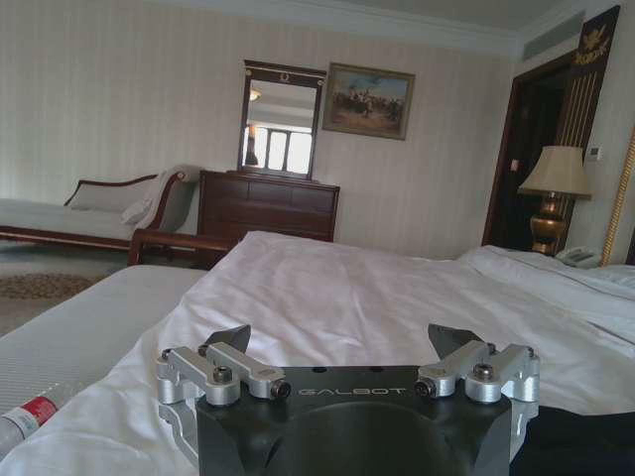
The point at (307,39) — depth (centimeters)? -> Around 354.6 cm.
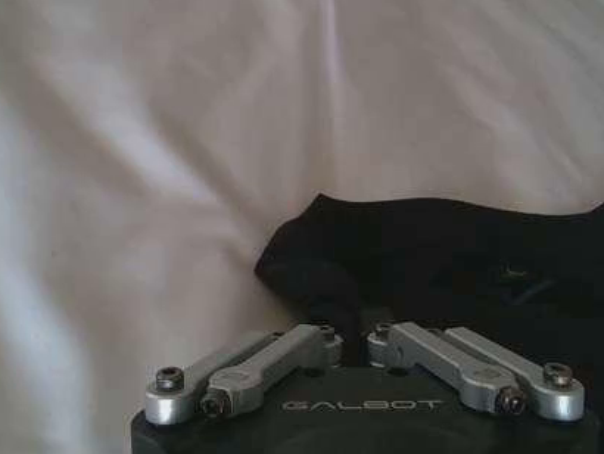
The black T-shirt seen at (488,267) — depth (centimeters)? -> Around 25.1 cm.
